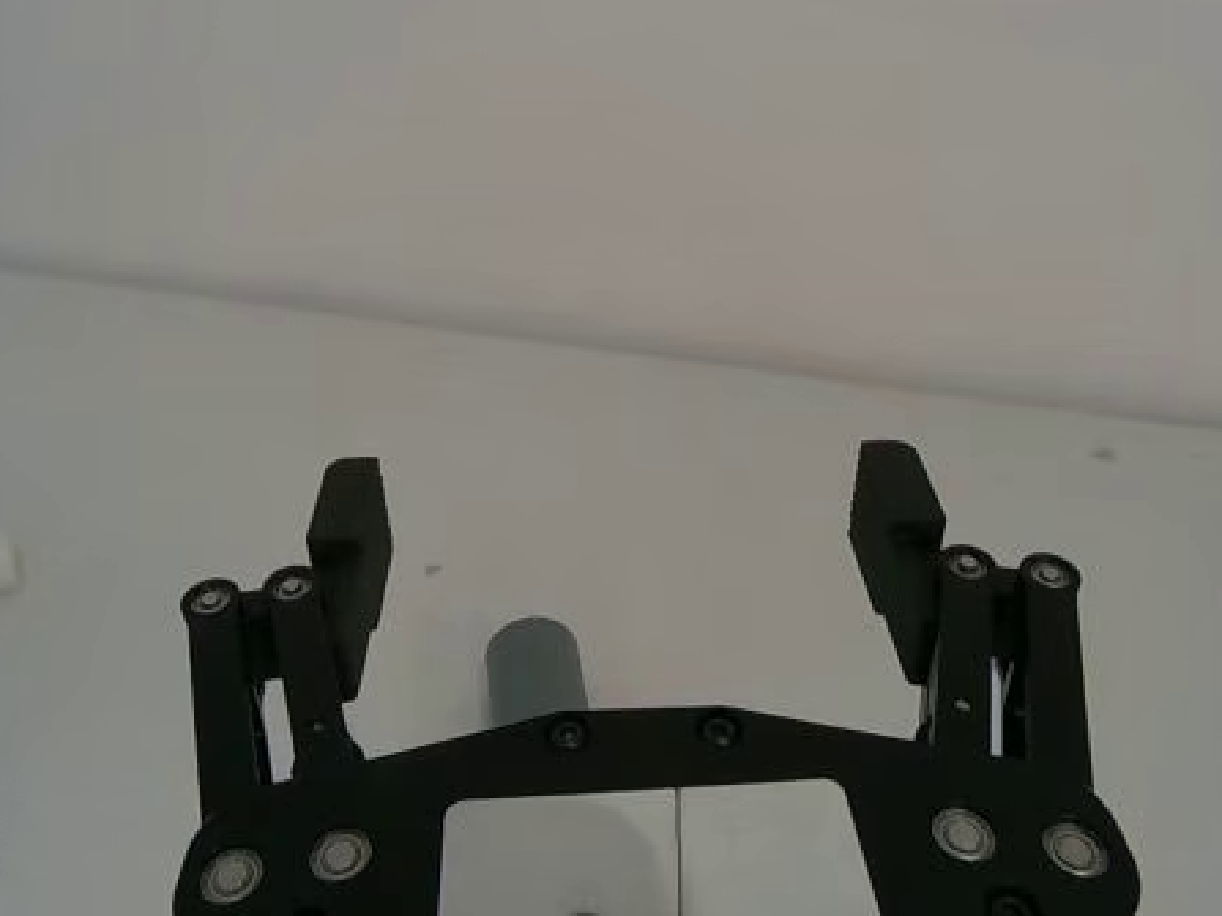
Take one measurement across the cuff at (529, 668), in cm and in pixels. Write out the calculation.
Real size ~ 2.5 cm
Edges: (487, 677), (578, 659)
Size in pixels = sqrt((578 - 487)**2 + (677 - 659)**2) = 93 px
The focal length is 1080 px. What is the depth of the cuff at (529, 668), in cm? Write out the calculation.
Distance from the camera = focal length * real size / size in pixels = 1080 * 2.5 / 93 = 29.0 cm
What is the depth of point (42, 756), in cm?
29.0
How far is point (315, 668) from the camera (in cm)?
13.5
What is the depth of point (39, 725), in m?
0.298
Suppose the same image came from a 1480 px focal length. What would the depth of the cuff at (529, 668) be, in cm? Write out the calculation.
Distance from the camera = focal length * real size / size in pixels = 1480 * 2.5 / 93 = 39.8 cm
